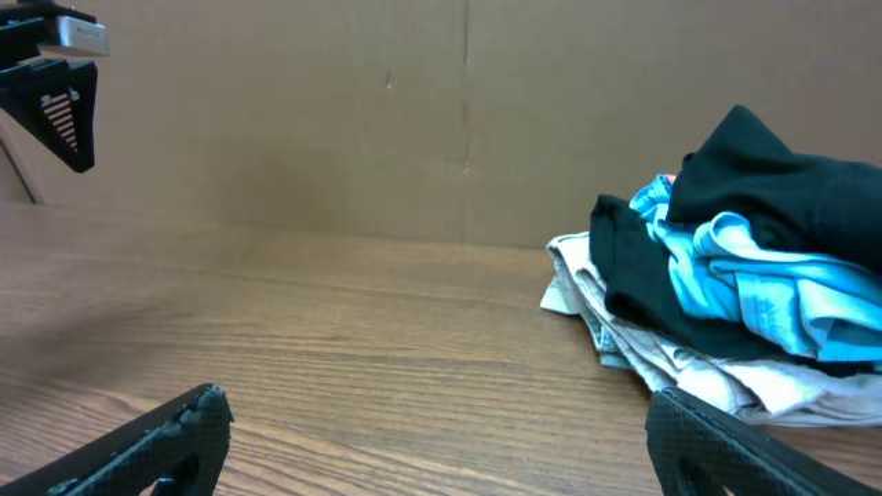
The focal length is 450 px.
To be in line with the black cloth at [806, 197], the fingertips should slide 24.6 cm right.
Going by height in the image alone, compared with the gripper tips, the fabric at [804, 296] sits higher.
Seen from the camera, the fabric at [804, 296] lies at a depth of 28.3 cm.
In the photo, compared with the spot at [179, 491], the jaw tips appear higher.
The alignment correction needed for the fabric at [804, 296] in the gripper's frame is 23.4 cm right and 7.6 cm down.
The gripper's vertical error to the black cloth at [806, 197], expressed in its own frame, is 2.2 cm down.
